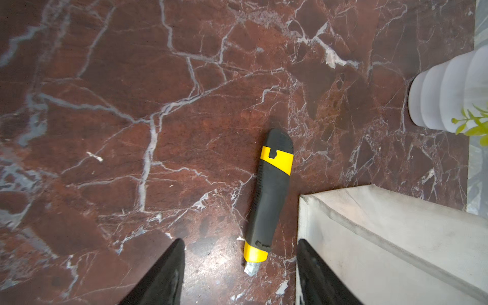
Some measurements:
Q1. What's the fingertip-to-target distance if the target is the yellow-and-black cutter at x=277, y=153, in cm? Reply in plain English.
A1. Close to 10.8 cm.

